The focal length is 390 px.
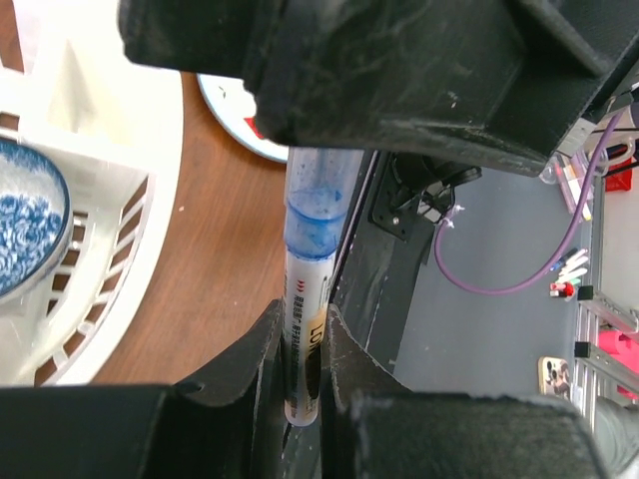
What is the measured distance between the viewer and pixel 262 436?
2.87 inches

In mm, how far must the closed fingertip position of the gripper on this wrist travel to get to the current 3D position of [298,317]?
45

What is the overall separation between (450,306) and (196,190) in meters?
0.38

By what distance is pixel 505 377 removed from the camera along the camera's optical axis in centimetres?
59.3

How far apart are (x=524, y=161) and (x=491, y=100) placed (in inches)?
0.63

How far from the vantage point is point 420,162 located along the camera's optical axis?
495 millimetres

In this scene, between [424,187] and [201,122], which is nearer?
[201,122]

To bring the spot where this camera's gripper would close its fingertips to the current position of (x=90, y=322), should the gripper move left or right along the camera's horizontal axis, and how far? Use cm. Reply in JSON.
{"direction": "left", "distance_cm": 14.2}

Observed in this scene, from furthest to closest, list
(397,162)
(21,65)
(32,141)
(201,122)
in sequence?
1. (397,162)
2. (201,122)
3. (21,65)
4. (32,141)

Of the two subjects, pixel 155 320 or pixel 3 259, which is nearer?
pixel 3 259

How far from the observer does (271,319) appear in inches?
4.56

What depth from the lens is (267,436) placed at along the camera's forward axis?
0.08m

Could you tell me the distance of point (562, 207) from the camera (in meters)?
0.78

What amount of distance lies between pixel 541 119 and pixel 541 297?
2.278ft

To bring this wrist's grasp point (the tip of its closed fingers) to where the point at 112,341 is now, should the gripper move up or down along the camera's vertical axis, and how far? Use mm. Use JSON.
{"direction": "down", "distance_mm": 28}

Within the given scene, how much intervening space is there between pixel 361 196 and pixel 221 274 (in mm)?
215

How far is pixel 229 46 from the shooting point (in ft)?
0.17

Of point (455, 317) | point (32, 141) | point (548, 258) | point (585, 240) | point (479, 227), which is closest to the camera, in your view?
point (32, 141)

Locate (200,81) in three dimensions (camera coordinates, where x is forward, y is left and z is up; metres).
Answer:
(0.413, 0.134, 0.172)

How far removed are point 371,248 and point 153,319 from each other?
0.895ft

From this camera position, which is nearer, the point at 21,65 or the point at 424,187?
the point at 21,65

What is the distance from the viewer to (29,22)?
268 millimetres

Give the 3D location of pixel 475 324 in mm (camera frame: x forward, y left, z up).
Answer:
(580, -224, -123)

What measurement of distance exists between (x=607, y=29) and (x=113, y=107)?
0.34 metres

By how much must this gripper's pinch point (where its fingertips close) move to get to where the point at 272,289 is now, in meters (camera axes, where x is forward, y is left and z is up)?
(0.281, 0.051, -0.028)

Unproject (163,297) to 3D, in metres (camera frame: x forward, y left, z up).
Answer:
(0.369, 0.155, -0.053)

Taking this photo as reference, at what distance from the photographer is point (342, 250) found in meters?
0.49
